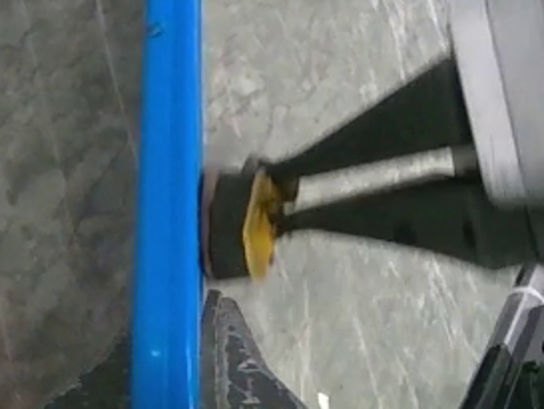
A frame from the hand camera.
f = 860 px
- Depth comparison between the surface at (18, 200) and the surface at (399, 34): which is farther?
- The surface at (399, 34)
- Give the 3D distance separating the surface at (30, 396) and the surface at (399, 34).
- 418 mm
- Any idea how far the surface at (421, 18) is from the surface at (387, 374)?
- 321 mm
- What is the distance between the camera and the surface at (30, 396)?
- 251 mm
